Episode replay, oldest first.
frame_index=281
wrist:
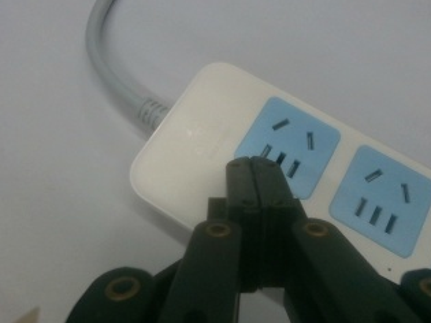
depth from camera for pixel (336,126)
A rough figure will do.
approximately 12 centimetres
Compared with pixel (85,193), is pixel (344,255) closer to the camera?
yes
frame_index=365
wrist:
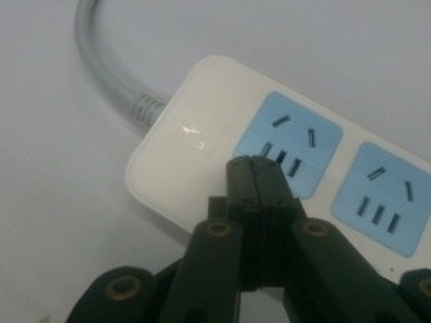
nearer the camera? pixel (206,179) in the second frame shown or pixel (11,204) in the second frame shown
pixel (206,179) in the second frame shown
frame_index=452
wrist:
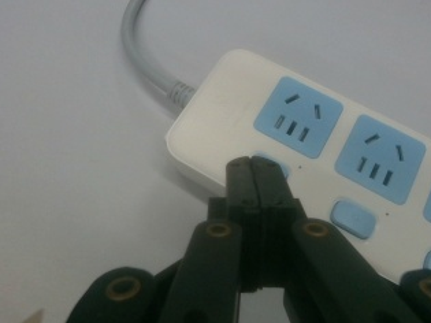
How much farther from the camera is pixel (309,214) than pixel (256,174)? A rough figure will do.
approximately 3 centimetres
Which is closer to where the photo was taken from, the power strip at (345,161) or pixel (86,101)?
the power strip at (345,161)
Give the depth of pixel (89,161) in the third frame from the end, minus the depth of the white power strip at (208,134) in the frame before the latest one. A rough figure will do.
3 centimetres
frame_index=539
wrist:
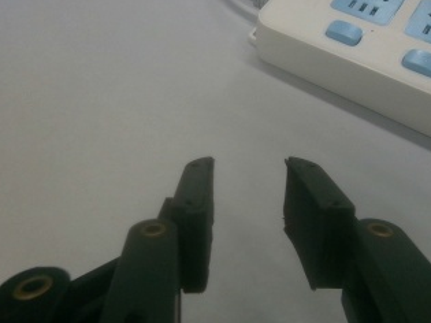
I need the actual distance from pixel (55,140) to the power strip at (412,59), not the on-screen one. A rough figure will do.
approximately 20 centimetres
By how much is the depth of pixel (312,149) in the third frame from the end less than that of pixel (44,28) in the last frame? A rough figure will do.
11 centimetres
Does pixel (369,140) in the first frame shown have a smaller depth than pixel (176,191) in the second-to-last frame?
yes
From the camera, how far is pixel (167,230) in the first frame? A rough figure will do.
approximately 14 centimetres
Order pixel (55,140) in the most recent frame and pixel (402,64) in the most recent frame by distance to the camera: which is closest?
pixel (402,64) in the most recent frame
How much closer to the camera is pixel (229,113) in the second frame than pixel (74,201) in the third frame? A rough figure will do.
4 centimetres
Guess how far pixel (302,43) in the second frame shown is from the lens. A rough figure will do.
approximately 16 centimetres
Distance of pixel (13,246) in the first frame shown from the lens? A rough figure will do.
approximately 14 centimetres
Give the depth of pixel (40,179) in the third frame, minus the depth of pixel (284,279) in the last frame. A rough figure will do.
3 centimetres
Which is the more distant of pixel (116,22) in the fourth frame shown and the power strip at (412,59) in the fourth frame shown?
pixel (116,22) in the fourth frame shown
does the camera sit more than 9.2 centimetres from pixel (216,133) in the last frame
yes
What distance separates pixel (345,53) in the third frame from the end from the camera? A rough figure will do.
approximately 16 centimetres
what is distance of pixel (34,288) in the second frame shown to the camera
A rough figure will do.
approximately 13 centimetres
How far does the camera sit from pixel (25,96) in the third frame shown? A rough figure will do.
approximately 18 centimetres
